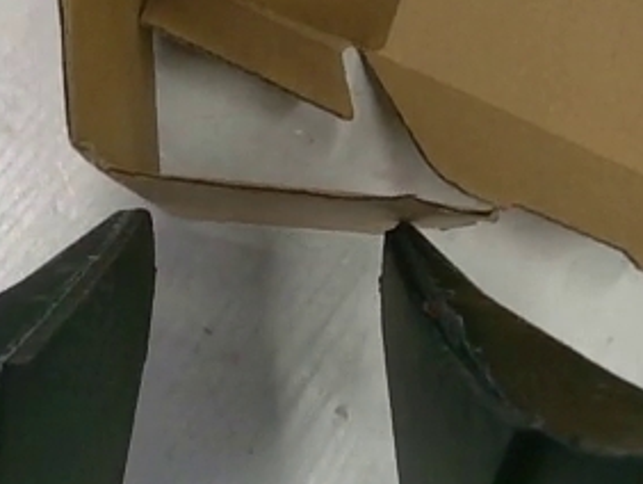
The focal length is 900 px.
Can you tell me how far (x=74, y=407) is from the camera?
102mm

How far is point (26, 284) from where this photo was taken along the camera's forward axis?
0.111 metres

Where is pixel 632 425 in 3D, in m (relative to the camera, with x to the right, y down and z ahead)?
(0.024, 0.014, 0.072)

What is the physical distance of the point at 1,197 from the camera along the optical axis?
182 millimetres

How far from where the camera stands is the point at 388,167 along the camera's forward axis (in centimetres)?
20.6

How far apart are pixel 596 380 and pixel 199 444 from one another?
12.1cm

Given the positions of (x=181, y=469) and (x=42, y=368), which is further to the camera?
(x=181, y=469)

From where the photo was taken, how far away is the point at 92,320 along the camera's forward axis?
0.358 feet

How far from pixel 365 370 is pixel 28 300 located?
109 millimetres

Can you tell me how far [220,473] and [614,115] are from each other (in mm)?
127

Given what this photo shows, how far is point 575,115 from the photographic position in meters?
0.221

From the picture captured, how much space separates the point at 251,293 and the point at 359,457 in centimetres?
4.2

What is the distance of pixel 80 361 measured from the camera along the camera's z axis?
0.344ft

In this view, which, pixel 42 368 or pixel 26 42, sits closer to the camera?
pixel 42 368

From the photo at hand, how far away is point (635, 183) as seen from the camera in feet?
0.727

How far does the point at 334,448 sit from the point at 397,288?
8.7cm

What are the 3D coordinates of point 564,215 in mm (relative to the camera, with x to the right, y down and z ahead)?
(55, -6, 205)

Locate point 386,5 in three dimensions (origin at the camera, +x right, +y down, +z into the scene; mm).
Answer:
(9, -33, 124)

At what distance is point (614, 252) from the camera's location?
0.730 feet

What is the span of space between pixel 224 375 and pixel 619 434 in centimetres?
13.2
